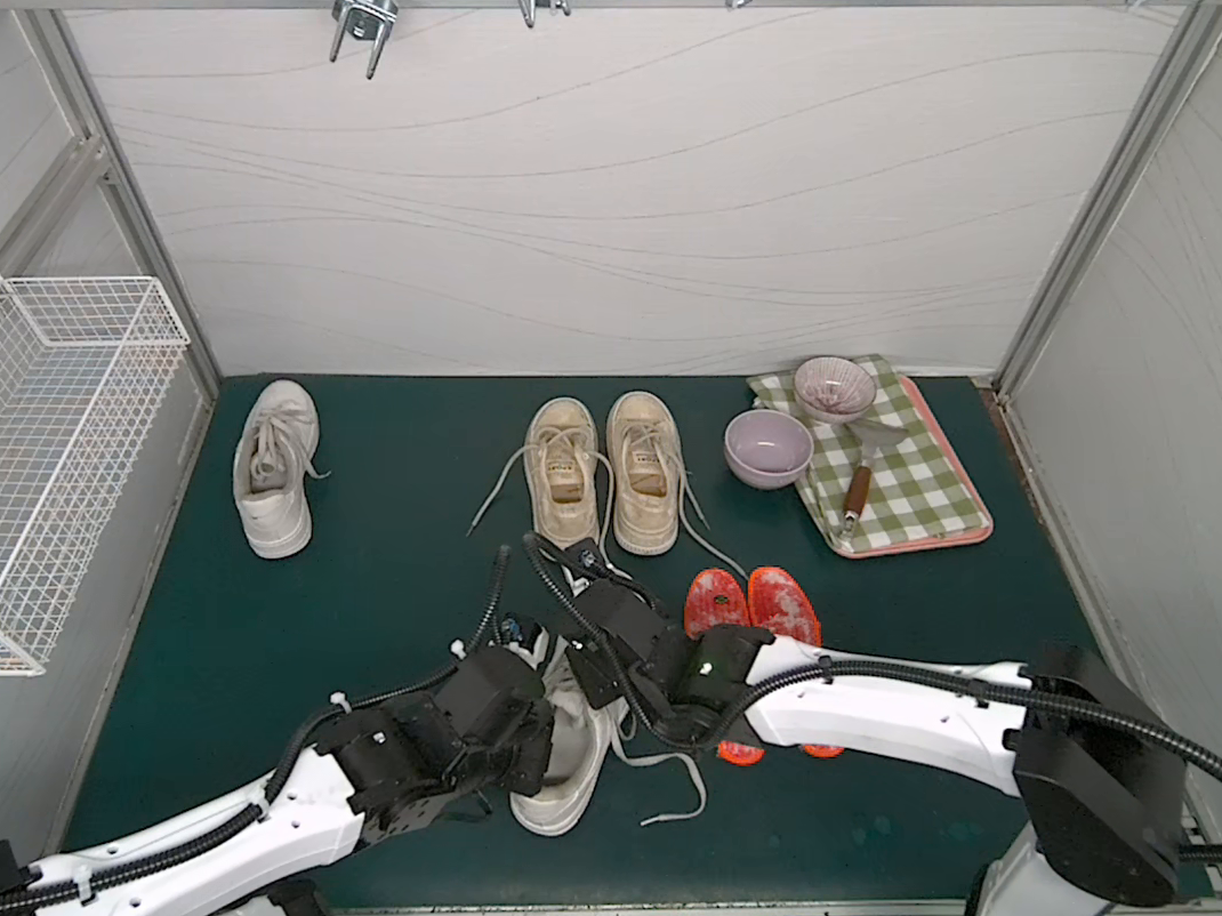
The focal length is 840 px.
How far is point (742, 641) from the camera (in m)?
0.62
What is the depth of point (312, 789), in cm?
53.8
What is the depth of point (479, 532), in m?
1.07
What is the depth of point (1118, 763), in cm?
48.4
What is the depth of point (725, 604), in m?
0.99
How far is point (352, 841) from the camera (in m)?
0.54
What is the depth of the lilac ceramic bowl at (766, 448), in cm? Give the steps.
Actual size ≈ 12.5 cm
Edges: (718, 448), (814, 448)
Size in pixels = 814 − 718 = 96 px
Distance = focal length × actual size / size in pixels = 840 × 12.5 / 96 = 109.4 cm
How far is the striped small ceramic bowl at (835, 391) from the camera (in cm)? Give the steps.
Actual size ≈ 11.7 cm
Edges: (793, 391), (877, 391)
Size in pixels = 877 − 793 = 84 px
Distance = focal length × actual size / size in pixels = 840 × 11.7 / 84 = 117.0 cm
